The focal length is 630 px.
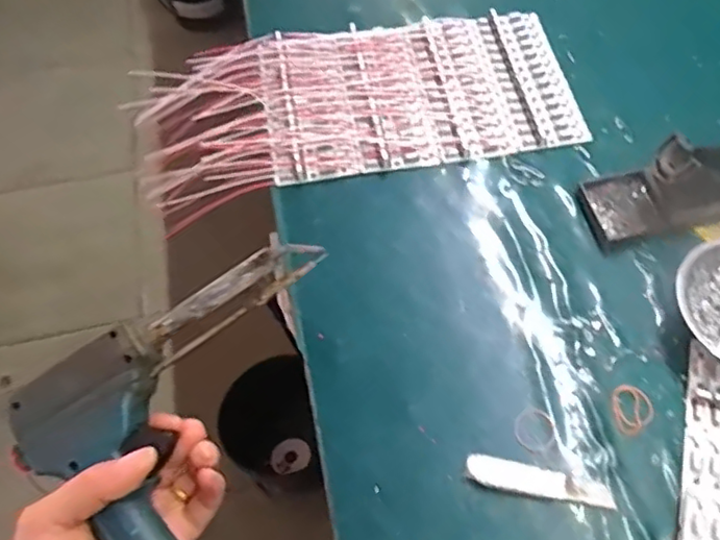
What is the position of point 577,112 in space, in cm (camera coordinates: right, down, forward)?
(21.9, -15.7, 60.9)

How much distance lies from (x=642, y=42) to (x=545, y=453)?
18.46 inches

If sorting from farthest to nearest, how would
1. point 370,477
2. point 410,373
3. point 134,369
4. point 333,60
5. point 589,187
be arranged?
1. point 333,60
2. point 589,187
3. point 410,373
4. point 370,477
5. point 134,369

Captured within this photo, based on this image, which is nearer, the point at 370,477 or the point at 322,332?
the point at 370,477

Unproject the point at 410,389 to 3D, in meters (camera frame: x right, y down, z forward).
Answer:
(0.041, 0.091, 0.478)

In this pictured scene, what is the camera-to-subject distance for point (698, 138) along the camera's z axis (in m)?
0.58

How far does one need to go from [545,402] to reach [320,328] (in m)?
0.18

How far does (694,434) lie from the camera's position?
0.42 meters

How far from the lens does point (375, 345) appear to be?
19.71 inches

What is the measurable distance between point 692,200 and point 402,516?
36.4 centimetres

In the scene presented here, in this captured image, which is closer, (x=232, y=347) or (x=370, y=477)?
(x=370, y=477)

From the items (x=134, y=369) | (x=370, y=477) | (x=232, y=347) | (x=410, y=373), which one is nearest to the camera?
(x=134, y=369)

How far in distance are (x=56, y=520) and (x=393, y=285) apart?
27.7cm

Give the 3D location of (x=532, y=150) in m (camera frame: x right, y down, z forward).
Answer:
(0.169, -0.115, 0.594)

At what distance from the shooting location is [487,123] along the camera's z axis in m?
0.61

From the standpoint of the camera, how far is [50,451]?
38.0cm

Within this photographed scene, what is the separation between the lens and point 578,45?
2.178 ft

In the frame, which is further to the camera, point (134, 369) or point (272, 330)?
point (272, 330)

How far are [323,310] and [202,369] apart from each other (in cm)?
57.4

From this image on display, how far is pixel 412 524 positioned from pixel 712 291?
0.30 meters

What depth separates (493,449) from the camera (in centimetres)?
43.9

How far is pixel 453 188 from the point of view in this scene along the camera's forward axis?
1.897ft

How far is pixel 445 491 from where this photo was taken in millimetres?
428
